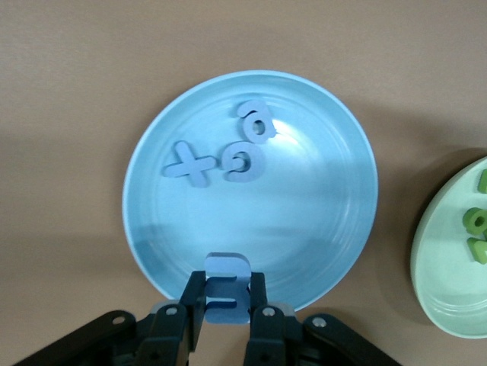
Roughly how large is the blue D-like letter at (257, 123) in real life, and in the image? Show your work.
Real size: about 3.3 cm
Opposite edges: (249, 100), (264, 142)
Size in the image = sqrt((264 - 249)^2 + (142 - 100)^2) = 45 px
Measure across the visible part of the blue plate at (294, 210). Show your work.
Real size: about 19.2 cm
Opposite edges: (126, 175), (376, 198)
Size in the image = sqrt((376 - 126)^2 + (198 - 175)^2) = 251 px
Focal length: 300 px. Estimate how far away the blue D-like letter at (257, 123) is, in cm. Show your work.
Distance = focal length * real size / size in the image = 300 * 3.3 / 45 = 22.0 cm
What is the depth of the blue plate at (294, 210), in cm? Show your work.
Distance = focal length * real size / size in the image = 300 * 19.2 / 251 = 22.9 cm
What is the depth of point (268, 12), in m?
0.218
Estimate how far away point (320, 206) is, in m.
0.254
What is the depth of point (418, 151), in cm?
26.9
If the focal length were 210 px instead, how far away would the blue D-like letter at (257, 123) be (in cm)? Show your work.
Distance = focal length * real size / size in the image = 210 * 3.3 / 45 = 15.4 cm
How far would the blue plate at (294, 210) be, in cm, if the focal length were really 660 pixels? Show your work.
Distance = focal length * real size / size in the image = 660 * 19.2 / 251 = 50.5 cm
